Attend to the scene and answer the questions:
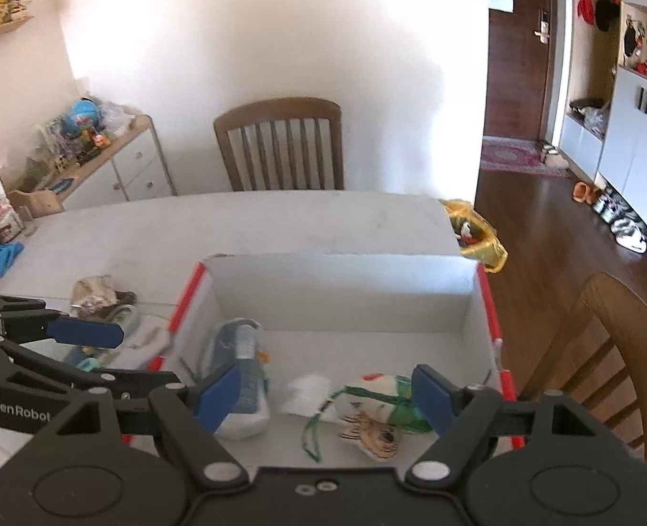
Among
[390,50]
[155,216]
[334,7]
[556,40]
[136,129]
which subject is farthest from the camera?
[556,40]

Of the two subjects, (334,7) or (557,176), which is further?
(557,176)

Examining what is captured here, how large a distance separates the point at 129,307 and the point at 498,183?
2276mm

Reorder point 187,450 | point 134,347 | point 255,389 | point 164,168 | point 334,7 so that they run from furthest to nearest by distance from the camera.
1. point 164,168
2. point 334,7
3. point 134,347
4. point 255,389
5. point 187,450

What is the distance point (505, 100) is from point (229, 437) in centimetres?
301.0

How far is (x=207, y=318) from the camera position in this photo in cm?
34.8

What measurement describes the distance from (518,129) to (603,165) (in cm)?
91.9

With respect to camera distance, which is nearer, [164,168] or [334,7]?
[334,7]

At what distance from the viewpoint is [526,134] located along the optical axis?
2535 mm

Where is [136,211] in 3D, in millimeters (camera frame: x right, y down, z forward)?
(-404, -116, 687)

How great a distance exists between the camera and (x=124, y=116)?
3.813 ft

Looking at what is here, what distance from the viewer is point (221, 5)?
943 millimetres

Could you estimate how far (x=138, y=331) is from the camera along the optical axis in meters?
0.428

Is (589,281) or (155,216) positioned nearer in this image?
(589,281)

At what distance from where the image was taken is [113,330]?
213 mm

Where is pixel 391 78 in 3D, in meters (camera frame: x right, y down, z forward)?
(0.229, -0.639, 1.086)

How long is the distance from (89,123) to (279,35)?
31.52 inches

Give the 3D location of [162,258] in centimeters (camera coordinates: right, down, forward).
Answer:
(-26.8, -1.0, 54.7)

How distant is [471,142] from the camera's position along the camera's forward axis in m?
1.198

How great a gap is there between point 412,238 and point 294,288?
0.764 feet

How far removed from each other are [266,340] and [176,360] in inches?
4.98

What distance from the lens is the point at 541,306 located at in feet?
4.345

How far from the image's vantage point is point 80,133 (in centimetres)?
105.7
